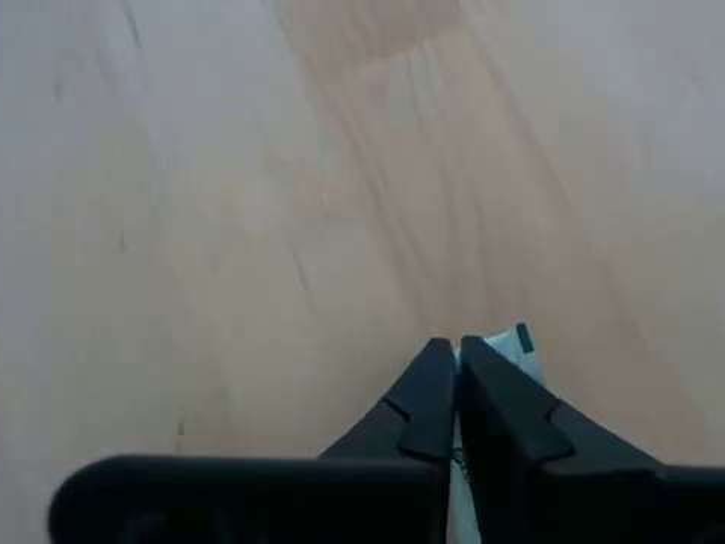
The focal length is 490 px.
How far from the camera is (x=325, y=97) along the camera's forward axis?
127mm

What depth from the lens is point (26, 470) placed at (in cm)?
11.0

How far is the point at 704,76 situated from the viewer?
123 mm

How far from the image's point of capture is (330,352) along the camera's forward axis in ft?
0.368

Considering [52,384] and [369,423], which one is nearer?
[369,423]

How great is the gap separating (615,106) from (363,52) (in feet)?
0.221

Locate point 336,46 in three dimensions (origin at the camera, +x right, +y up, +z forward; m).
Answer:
(-0.007, 0.060, 0.130)

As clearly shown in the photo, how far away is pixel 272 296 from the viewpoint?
0.116m

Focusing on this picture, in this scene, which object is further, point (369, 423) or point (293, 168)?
point (293, 168)

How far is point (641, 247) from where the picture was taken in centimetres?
11.4

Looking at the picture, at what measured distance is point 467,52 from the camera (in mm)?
128

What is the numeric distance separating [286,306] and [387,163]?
0.043 meters

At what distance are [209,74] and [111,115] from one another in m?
0.027

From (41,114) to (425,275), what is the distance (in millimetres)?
106

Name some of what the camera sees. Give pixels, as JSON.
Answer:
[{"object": "sachet", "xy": [514, 346]}]

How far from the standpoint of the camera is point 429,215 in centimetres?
11.8

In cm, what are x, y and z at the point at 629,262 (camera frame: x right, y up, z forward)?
(6.4, 0.2, 11.3)
